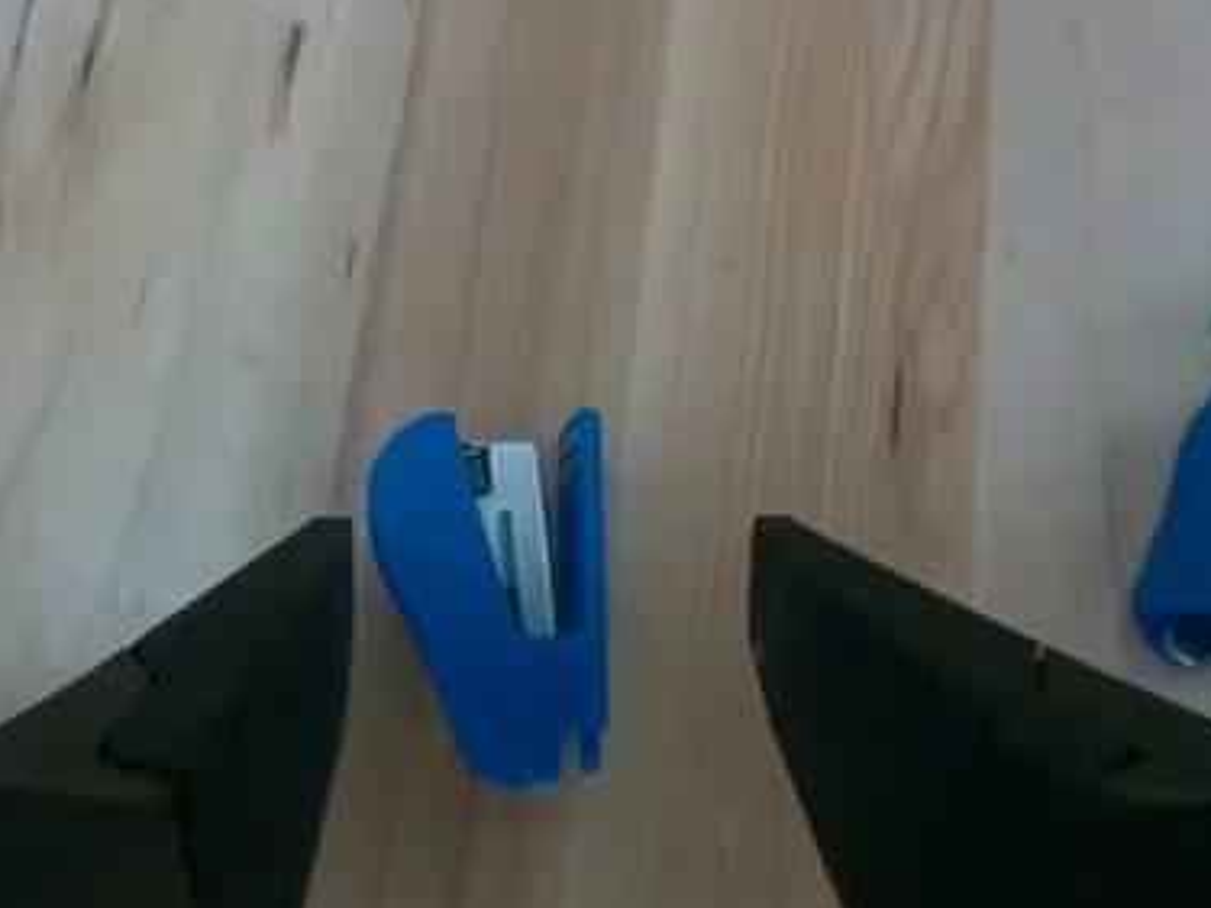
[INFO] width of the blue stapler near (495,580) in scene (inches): 0.9
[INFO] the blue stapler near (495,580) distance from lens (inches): 4.2
